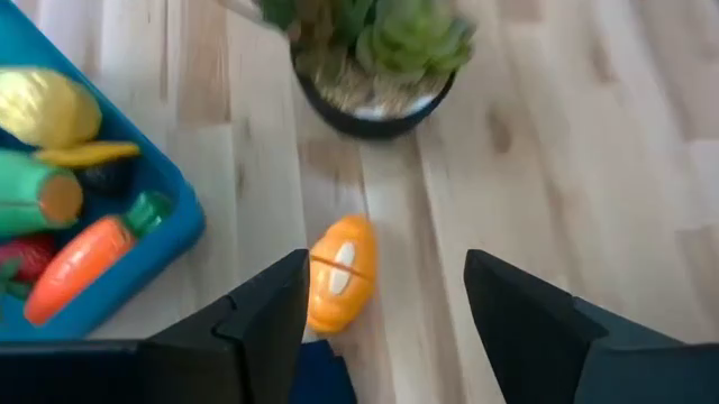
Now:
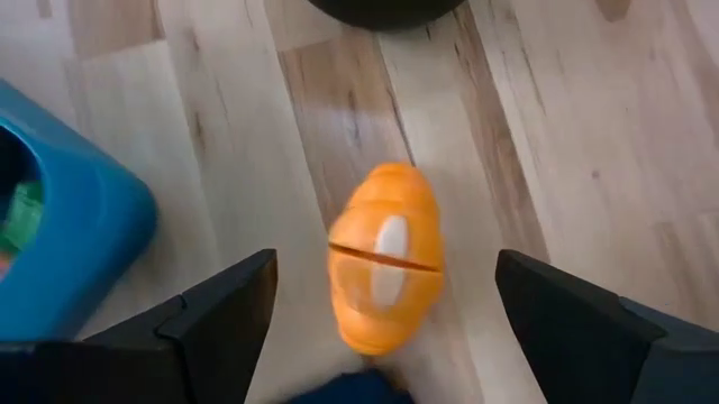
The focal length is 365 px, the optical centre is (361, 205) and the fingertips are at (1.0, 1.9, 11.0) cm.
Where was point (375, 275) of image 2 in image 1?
[333, 274]
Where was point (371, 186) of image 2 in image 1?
[339, 225]
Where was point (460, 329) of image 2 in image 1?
[381, 327]
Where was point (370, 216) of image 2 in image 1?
[335, 241]
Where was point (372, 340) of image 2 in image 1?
[325, 319]
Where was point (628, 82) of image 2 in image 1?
[504, 191]
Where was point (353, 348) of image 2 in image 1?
[313, 326]
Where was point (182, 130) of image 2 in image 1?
[230, 180]
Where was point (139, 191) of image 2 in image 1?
[201, 211]
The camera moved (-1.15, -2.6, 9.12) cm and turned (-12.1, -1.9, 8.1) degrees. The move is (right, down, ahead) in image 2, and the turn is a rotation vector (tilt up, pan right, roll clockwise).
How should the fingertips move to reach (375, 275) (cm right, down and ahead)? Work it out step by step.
Match in image 1: (333, 274)
Lens distortion: small
Corrected for the turn = (333, 274) rotated by (12.1, 1.9, -8.1) degrees = (350, 199)
Shift in y = 199 − 275 = -76 px
Pixels from centre = 199 − 205 = -6 px
Depth = (focal length × move down − pixels from centre × move ahead) ÷ shift = (365 × (-2.6) − (-6) × 9.12) ÷ (-76) = (-949 − (-54.72)) ÷ (-76) = -894.28 ÷ (-76) = 11.8 cm
Right of the camera = (x − centre x) × depth ÷ focal length = (375 − 361) × 11.8 ÷ 365 = 0.5 cm
Down from the camera = (y − centre y) × depth ÷ focal length = (275 − 205) × 11.8 ÷ 365 = 2.3 cm
From the fingertips = (right, down, depth) − fingertips = (0.5, 2.3, 11.8) − (1.0, 1.9, 11.0) = (-0.5, 0.4, 0.8) cm
Between the fingers? maybe
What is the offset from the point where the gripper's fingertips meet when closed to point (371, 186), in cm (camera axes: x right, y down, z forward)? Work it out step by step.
Match in image 1: (339, 225)
Lens distortion: small
Corrected for the turn = (339, 225) rotated by (12.1, 1.9, -8.1) degrees = (349, 150)
Shift in y = 150 − 186 = -36 px
Pixels from centre = 150 − 205 = -55 px
Depth = (focal length × move down − pixels from centre × move ahead) ÷ shift = (365 × (-2.6) − (-55) × 9.12) ÷ (-36) = (-949 − (-501.6)) ÷ (-36) = -447.4 ÷ (-36) = 12.4 cm
Right of the camera = (x − centre x) × depth ÷ focal length = (371 − 361) × 12.4 ÷ 365 = 0.3 cm
Down from the camera = (y − centre y) × depth ÷ focal length = (186 − 205) × 12.4 ÷ 365 = -0.6 cm
From the fingertips = (right, down, depth) − fingertips = (0.3, -0.6, 12.4) − (1.0, 1.9, 11.0) = (-0.7, -2.5, 1.4) cm
Between the fingers? no
